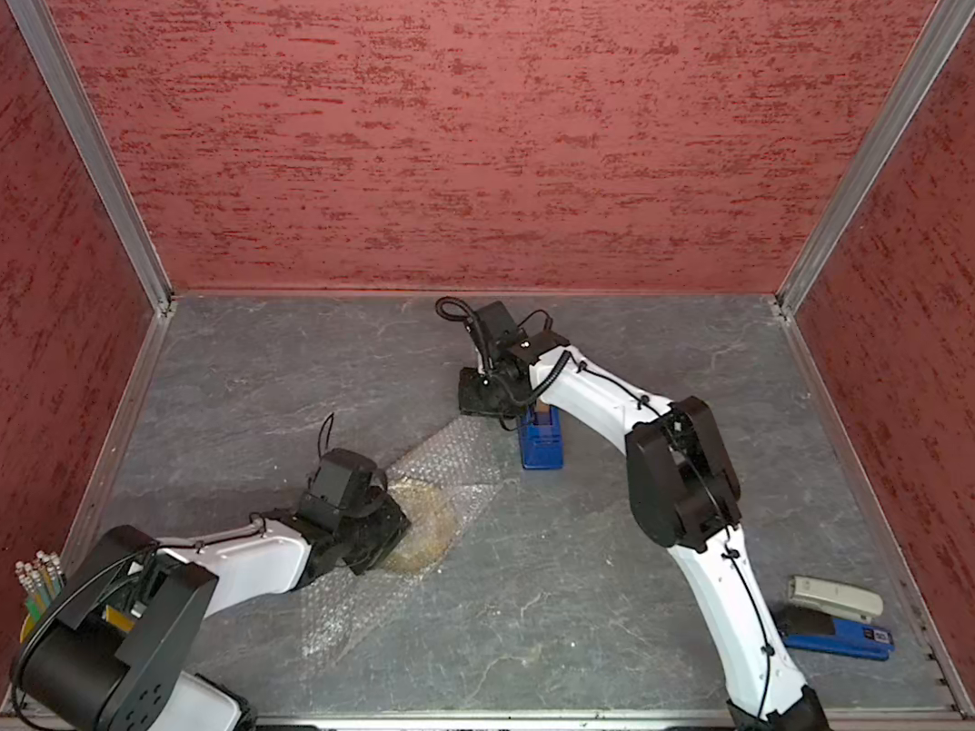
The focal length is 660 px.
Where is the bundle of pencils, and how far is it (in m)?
(40, 577), 0.715 m
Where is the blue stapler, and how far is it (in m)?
(850, 638), 0.819 m
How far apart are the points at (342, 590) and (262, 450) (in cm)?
26.4
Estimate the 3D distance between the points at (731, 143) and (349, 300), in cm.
69.6
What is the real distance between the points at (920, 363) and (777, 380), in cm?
21.6
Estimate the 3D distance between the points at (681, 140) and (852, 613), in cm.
70.5
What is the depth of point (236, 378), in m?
1.115
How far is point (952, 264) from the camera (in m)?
0.878
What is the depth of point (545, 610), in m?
0.872
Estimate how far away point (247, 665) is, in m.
0.829
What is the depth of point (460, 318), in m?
0.885
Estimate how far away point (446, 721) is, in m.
0.808
